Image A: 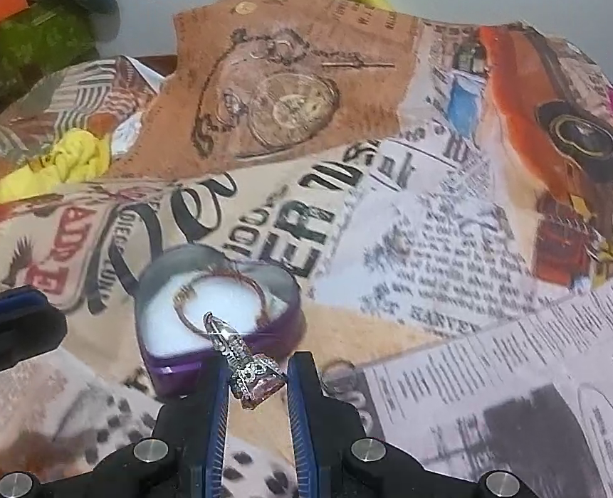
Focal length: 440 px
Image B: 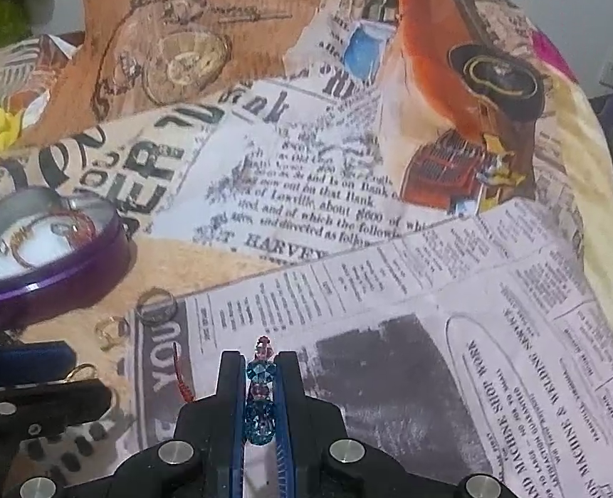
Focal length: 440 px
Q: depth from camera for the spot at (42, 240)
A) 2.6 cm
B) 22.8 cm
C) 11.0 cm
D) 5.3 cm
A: B
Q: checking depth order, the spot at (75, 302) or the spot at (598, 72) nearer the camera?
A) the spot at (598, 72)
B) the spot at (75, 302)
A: B
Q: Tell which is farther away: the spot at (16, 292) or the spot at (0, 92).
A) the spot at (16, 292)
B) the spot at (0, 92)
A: B
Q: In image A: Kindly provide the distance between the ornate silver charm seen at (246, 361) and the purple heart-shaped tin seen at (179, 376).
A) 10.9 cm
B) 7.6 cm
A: A
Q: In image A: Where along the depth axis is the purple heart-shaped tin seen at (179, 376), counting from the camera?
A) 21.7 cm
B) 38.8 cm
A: A
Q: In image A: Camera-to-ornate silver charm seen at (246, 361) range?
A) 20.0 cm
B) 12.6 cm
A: B
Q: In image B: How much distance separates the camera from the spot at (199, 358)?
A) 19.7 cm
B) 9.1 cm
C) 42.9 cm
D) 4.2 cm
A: A
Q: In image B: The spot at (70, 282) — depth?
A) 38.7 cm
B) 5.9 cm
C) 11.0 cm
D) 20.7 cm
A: D
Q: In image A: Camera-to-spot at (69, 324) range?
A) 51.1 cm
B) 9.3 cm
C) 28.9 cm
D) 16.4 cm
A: C
